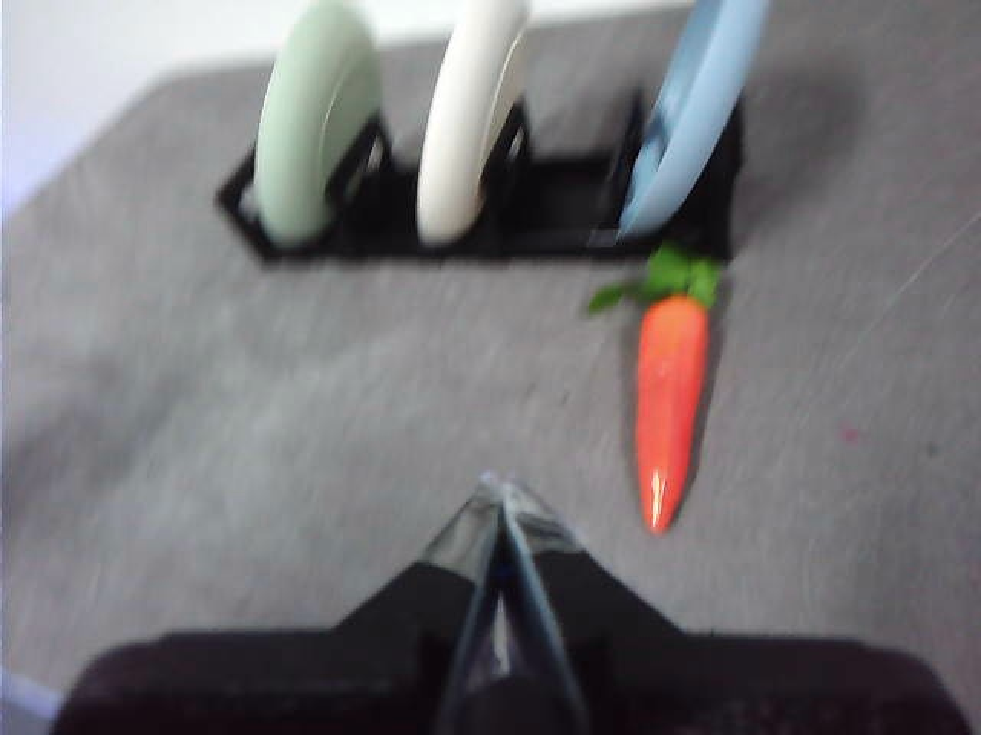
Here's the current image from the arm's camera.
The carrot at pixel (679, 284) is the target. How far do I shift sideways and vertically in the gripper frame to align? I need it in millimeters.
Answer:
right: 110, down: 35
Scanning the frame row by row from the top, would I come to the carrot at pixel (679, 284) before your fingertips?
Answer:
yes
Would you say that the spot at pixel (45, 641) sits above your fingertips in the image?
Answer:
no
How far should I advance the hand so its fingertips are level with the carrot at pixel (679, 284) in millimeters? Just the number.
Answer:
302
